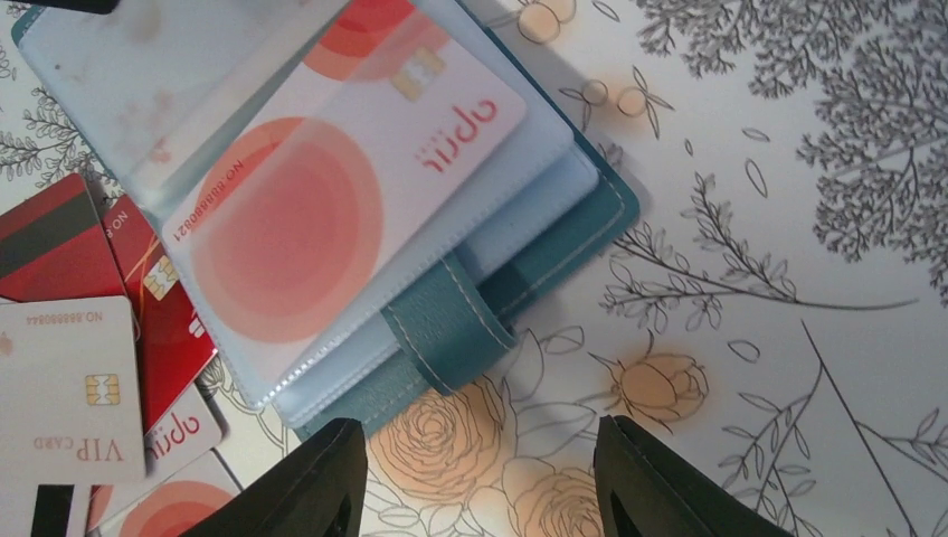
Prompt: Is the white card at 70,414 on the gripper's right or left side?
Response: Aligning the TCP with the white card at 70,414 requires a shift to the left.

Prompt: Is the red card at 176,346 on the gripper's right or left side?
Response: Aligning the TCP with the red card at 176,346 requires a shift to the left.

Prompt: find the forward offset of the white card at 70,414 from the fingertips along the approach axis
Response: Only counting the approach direction, the white card at 70,414 is forward of the fingertip plane by 3.4 cm.

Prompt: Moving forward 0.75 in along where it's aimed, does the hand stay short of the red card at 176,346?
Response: yes

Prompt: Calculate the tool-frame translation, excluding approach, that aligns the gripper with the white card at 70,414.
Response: To center the white card at 70,414 on the tool axis, the gripper moves 12.2 cm left and 2.6 cm down.

